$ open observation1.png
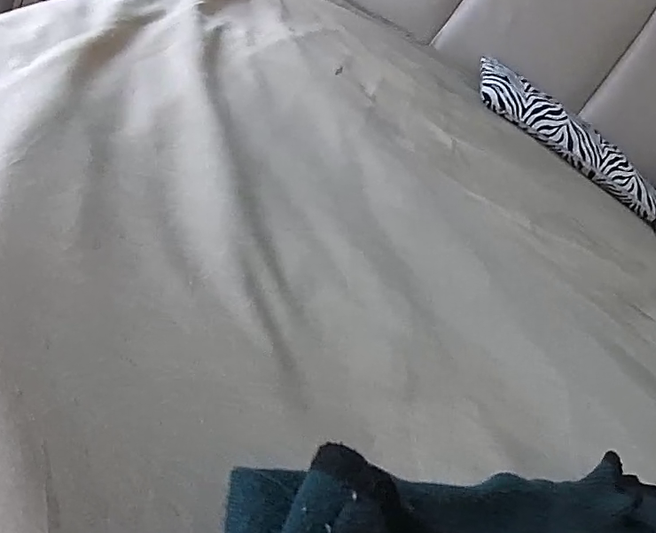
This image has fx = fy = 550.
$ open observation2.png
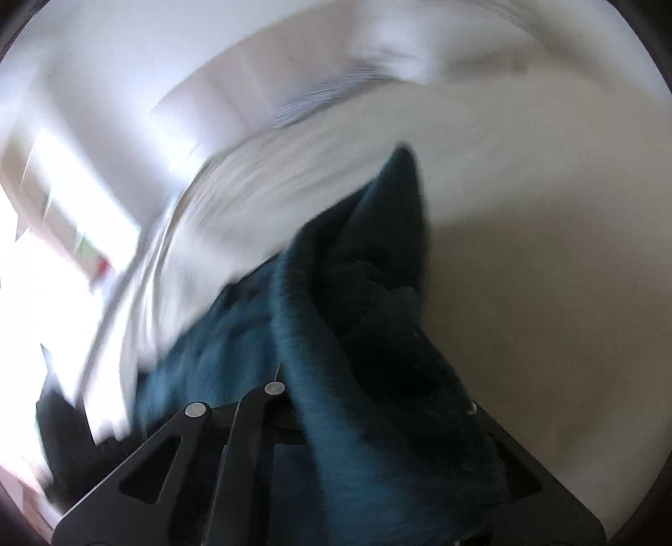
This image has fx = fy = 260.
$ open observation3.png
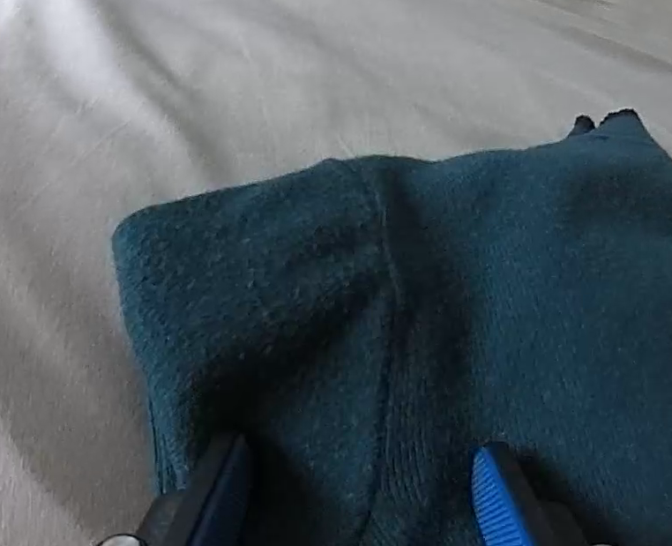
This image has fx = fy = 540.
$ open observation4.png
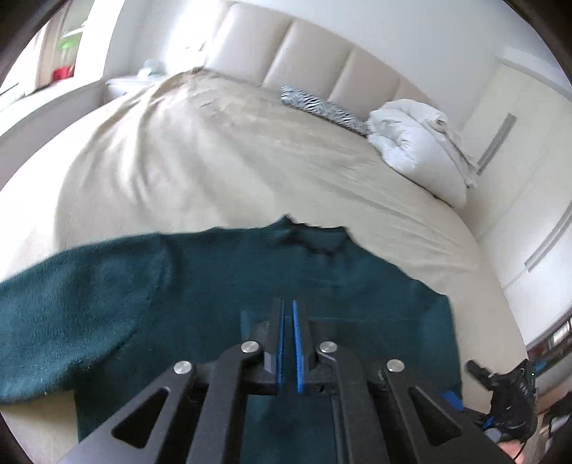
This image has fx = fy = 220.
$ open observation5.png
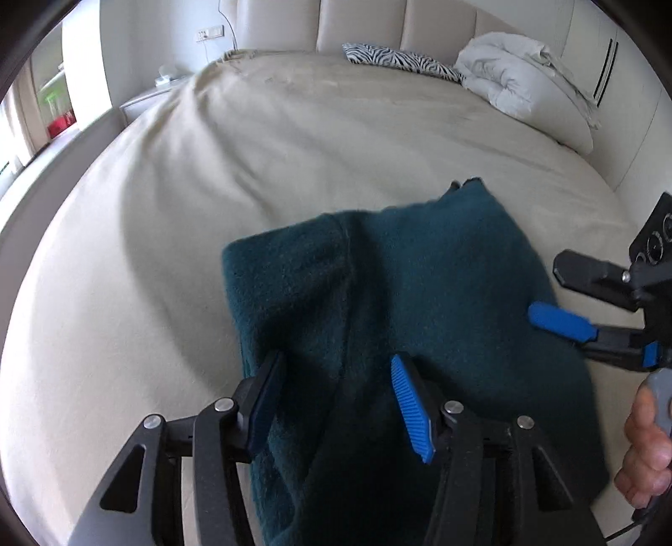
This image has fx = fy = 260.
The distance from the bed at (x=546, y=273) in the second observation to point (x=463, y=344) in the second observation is 10 cm.
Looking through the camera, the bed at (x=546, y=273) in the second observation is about 16 cm away.
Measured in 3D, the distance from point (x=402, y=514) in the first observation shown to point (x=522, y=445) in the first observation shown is 13 cm.
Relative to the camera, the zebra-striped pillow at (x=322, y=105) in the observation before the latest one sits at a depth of 107 cm.
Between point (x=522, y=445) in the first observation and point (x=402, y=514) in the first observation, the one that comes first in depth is point (x=402, y=514) in the first observation.
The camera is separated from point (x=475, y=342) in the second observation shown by 16 cm.
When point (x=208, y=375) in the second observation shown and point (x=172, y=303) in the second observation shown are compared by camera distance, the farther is point (x=172, y=303) in the second observation shown.
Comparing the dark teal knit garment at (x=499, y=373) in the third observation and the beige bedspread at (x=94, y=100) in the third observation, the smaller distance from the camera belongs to the dark teal knit garment.
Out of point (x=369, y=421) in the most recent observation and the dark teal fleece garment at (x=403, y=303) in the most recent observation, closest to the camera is point (x=369, y=421) in the most recent observation.
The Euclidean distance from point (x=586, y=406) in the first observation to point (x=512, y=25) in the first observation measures 124 cm.
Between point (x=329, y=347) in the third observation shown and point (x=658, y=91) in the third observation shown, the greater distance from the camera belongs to point (x=658, y=91) in the third observation shown.
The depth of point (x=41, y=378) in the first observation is 15 cm.
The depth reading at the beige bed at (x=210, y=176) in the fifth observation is 20 cm.
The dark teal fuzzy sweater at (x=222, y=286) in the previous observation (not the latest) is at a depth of 20 cm.
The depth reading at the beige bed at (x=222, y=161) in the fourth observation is 37 cm.
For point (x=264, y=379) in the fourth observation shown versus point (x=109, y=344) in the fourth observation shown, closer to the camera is point (x=264, y=379) in the fourth observation shown.
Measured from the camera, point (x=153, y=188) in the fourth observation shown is 25 cm away.
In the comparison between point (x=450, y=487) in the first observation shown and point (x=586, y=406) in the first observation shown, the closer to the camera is point (x=450, y=487) in the first observation shown.
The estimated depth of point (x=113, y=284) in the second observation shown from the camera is 115 cm.
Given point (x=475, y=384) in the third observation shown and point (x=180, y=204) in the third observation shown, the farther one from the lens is point (x=180, y=204) in the third observation shown.
